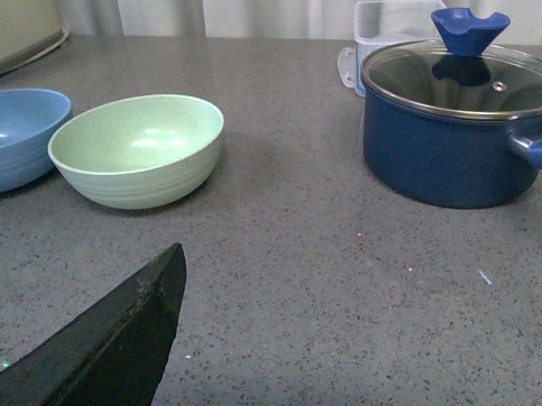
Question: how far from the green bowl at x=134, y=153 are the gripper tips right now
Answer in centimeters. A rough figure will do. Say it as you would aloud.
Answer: Thirty-seven centimetres

